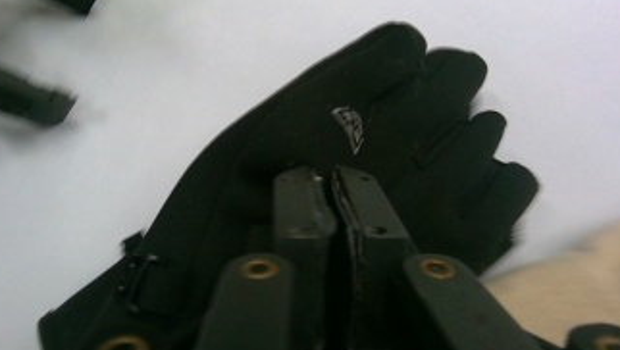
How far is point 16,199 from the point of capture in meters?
0.19

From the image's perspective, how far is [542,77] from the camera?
24.4cm

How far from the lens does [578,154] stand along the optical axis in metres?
0.22

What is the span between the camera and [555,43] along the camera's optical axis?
10.22 inches

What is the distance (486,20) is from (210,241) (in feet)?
0.81

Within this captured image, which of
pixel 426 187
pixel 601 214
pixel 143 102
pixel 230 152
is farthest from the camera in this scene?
pixel 143 102

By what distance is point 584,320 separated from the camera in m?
0.15

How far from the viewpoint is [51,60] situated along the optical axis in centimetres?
23.5

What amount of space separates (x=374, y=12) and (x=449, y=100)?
10.8cm

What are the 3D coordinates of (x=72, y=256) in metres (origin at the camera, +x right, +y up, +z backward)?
(-0.105, -0.036, -0.178)

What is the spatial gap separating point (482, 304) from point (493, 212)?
13.1 centimetres

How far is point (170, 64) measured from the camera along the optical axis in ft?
0.78

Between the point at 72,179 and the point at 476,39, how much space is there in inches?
9.43

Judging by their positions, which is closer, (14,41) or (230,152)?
(230,152)

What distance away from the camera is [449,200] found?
180mm

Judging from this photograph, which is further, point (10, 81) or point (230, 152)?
point (10, 81)

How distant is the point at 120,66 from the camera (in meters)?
0.23

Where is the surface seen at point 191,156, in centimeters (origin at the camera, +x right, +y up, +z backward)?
(-5.9, 0.9, -20.7)

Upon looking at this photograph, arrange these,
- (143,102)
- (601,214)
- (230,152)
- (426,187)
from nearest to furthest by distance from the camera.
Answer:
(230,152) < (426,187) < (601,214) < (143,102)

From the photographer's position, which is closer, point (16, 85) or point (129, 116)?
point (16, 85)

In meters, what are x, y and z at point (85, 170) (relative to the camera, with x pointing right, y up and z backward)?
(-0.111, 0.002, -0.199)

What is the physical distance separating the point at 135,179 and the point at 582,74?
0.825 ft

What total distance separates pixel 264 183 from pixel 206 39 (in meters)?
0.17
